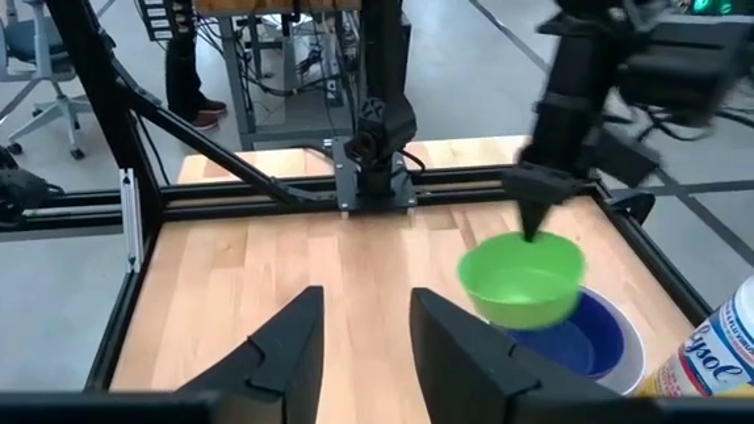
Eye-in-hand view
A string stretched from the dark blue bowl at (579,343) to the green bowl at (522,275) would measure one hundred twenty-three millimetres.
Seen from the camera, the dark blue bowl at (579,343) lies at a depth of five hundred millimetres.
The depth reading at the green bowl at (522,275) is four hundred sixty-six millimetres.
